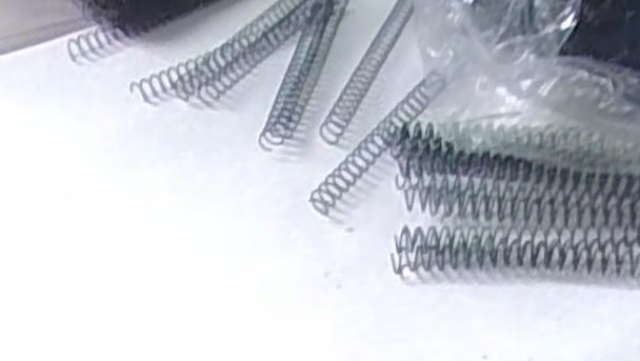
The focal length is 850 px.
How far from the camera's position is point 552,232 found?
40.7 cm

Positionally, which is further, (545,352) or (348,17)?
(348,17)

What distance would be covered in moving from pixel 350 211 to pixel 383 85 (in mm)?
105

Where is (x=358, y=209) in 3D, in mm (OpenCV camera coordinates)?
(20, 15, 436)

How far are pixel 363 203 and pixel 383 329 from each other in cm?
8.0

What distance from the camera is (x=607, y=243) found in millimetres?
399

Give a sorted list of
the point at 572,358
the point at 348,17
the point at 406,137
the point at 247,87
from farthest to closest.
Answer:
1. the point at 348,17
2. the point at 247,87
3. the point at 406,137
4. the point at 572,358

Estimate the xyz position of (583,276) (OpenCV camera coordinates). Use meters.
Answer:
(0.123, 0.045, 0.392)

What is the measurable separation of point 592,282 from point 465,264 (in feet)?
0.191

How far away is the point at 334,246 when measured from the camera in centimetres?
41.8

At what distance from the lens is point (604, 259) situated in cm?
39.3

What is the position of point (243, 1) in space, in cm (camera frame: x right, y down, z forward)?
(-5.3, -12.4, 59.1)

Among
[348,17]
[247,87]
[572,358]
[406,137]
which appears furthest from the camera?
[348,17]

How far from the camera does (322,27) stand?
0.563m

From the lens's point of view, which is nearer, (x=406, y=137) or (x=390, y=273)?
(x=390, y=273)

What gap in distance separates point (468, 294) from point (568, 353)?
0.174 ft

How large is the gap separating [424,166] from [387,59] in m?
0.105

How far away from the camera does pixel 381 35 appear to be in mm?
536

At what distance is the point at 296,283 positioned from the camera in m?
0.410

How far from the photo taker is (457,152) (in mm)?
436

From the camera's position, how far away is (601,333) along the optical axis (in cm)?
36.7

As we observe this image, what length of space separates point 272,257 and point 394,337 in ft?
0.275

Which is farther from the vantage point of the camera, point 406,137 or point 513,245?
point 406,137
